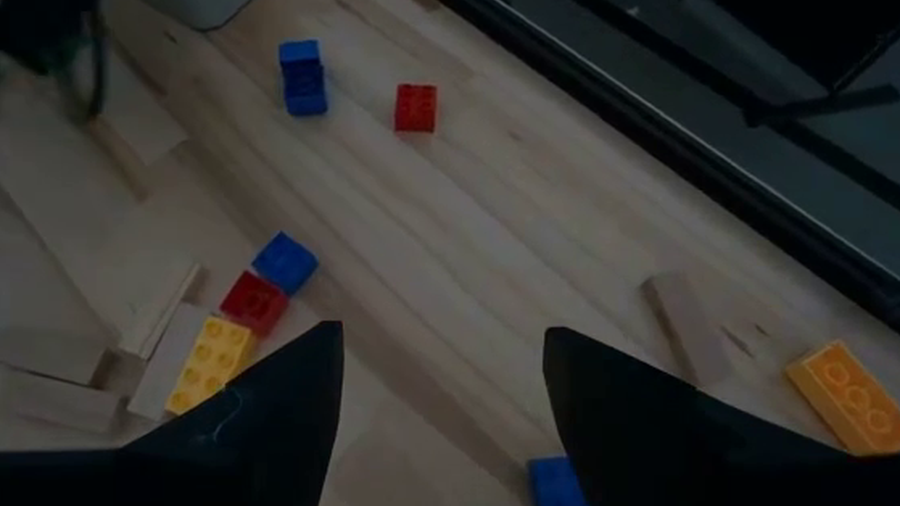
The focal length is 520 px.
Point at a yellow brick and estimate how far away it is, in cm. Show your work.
Pixel: (844, 394)
Edges: (828, 423), (878, 381)
Size in pixels = √((878 - 828)² + (423 - 381)²) = 65 px
Actual size ≈ 3.9 cm
Distance = focal length · actual size / size in pixels = 520 · 3.9 / 65 = 31.2 cm
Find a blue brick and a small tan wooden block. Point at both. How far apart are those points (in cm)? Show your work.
Blue brick: pixel (287, 263), depth ≈ 35.9 cm
Small tan wooden block: pixel (694, 340), depth ≈ 34.0 cm
Gap across the image ≈ 27.5 cm
Depth gap = 35.9 - 34.0 = 1.9 cm
Distance = √(gap across the image² + depth gap²) = √(27.5² + 1.9²) = 27.6 cm
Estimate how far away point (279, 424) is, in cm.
6.6
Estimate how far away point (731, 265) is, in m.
0.375
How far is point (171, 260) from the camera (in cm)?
38.3
